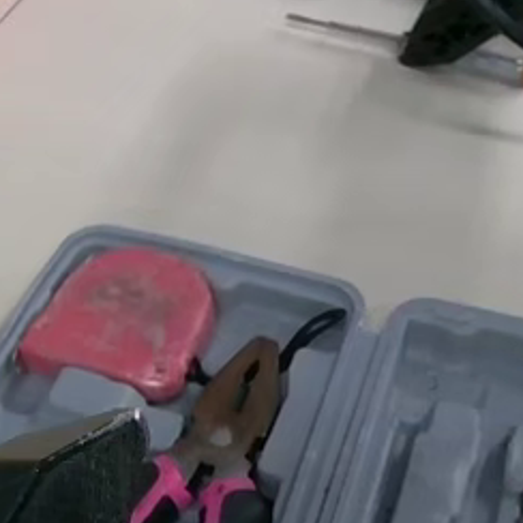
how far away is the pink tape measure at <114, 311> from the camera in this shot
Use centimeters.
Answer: 30.1 centimeters
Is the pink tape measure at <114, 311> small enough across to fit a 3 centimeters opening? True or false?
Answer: false
